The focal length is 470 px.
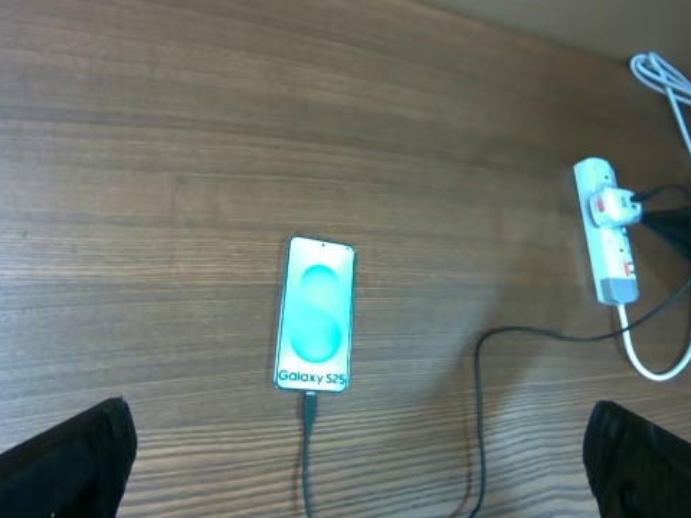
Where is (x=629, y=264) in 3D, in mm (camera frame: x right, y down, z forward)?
(384, 7, 609)

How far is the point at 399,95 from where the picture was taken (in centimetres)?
56.2

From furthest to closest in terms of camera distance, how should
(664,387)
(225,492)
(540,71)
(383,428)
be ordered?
(540,71), (664,387), (383,428), (225,492)

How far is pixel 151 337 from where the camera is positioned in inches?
15.53

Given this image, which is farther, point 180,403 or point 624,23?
point 624,23

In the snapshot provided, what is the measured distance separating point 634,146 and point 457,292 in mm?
450

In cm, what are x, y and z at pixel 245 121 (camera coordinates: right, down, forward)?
(-10.1, -13.9, 47.7)

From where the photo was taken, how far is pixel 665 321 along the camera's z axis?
2.129 ft

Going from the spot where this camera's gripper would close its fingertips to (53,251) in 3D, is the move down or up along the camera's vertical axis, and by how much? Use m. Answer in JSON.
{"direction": "up", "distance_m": 0.040}

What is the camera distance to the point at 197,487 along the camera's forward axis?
0.379 meters

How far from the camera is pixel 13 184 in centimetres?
38.5

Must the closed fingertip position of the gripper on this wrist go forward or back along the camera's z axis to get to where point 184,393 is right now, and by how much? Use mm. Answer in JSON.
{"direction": "forward", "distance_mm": 298}

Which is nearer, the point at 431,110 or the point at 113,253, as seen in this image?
the point at 113,253

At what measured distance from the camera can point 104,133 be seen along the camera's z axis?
0.422m

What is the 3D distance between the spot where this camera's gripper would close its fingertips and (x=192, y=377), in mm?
337

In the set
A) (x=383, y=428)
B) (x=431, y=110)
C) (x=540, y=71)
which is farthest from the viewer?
(x=540, y=71)

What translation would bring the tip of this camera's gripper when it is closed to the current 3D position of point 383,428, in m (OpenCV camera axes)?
(0.034, 0.130, 0.355)

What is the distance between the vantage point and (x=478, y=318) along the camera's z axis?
52.5 cm

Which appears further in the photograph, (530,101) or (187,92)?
(530,101)

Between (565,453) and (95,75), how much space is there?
627mm

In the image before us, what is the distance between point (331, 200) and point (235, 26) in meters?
0.213

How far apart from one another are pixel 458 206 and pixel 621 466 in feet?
1.606

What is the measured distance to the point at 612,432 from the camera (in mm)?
87

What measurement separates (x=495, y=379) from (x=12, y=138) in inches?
20.24

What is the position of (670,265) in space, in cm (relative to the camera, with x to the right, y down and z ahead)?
(49.5, 1.0, 68.2)

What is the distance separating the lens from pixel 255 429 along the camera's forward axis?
16.02 inches

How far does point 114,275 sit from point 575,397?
0.519 m
